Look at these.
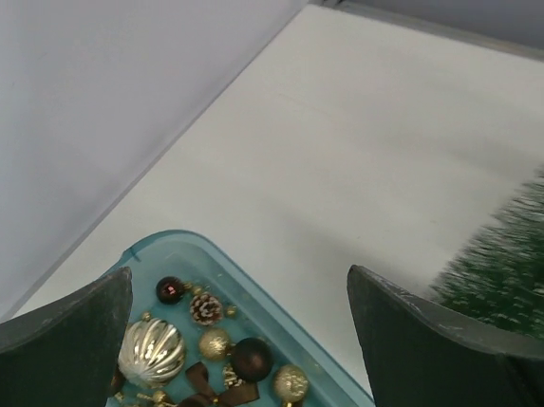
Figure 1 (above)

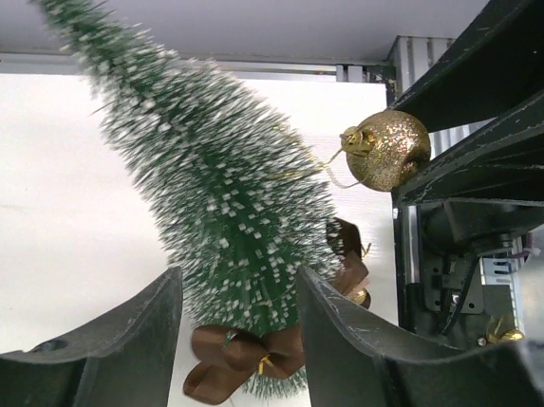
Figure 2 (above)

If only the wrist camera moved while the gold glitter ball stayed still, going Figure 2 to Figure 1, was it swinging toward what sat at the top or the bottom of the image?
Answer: the top
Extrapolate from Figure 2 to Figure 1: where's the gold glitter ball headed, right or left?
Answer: left
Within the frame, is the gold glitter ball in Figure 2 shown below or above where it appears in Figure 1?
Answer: above
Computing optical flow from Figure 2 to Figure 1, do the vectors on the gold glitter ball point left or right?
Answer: left
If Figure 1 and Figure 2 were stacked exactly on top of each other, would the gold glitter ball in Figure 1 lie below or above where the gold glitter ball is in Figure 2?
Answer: below
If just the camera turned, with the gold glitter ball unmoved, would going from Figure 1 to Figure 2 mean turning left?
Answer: yes
